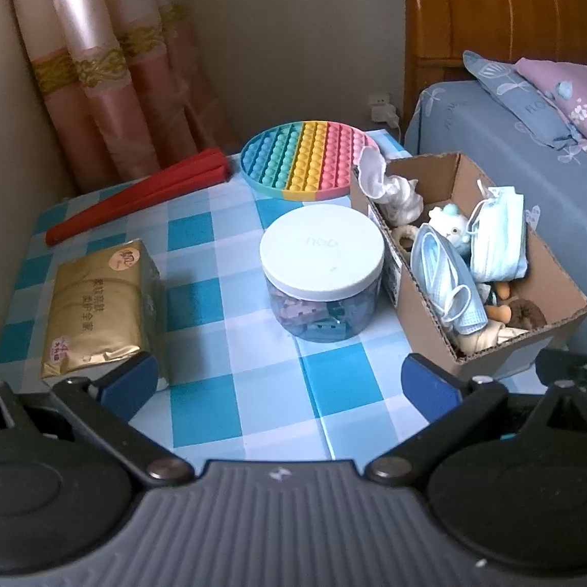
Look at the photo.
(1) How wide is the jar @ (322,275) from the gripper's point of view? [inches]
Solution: I'd estimate 3.2 inches.
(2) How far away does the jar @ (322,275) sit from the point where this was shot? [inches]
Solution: 10.1 inches, roughly.
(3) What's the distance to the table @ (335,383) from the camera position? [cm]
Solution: I'd estimate 27.0 centimetres.
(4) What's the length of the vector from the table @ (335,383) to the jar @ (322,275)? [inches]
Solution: I'd say 3.2 inches.
